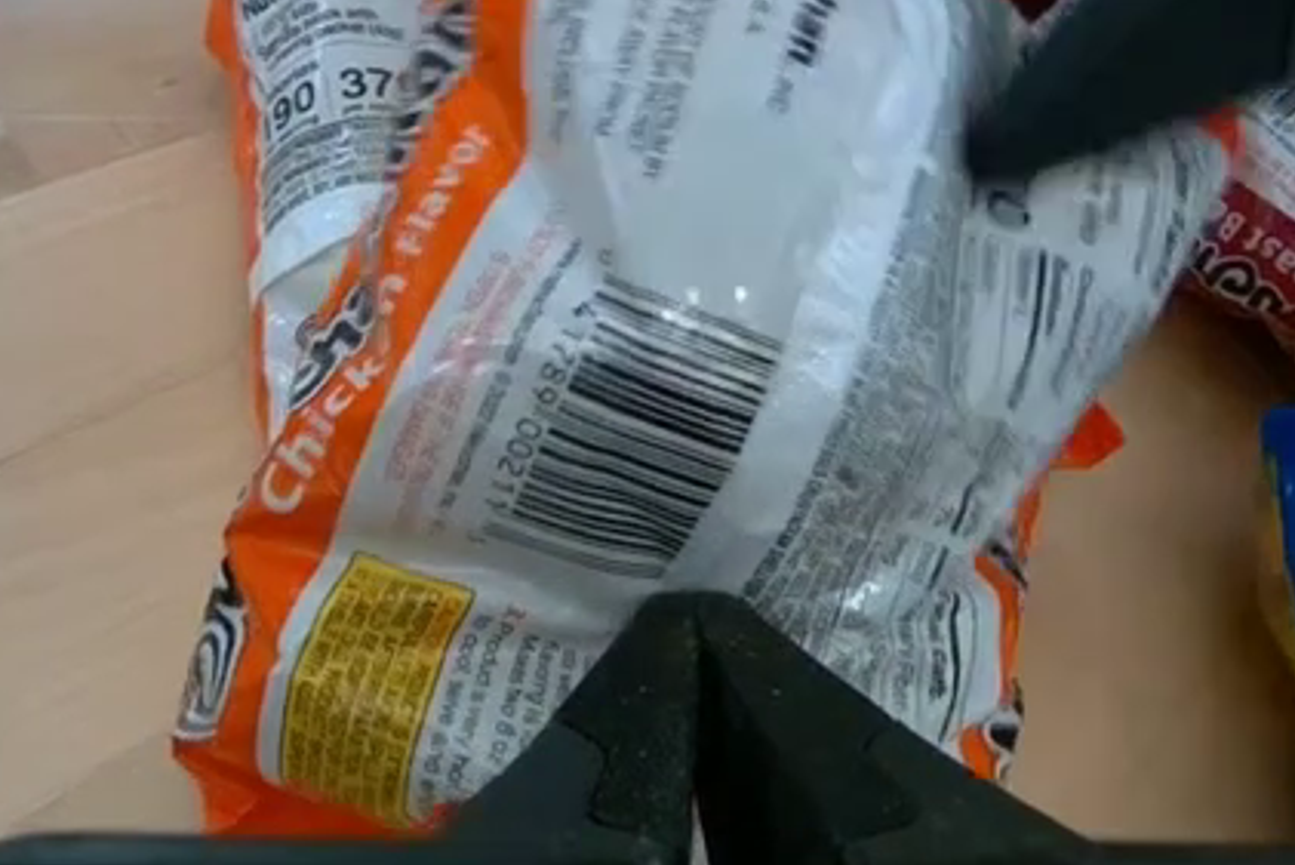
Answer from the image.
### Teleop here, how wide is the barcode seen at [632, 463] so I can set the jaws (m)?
Approximately 0.020 m.

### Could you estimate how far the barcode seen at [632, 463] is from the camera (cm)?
The depth is 10.6 cm.

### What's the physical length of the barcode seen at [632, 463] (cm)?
Probably 3.1 cm.

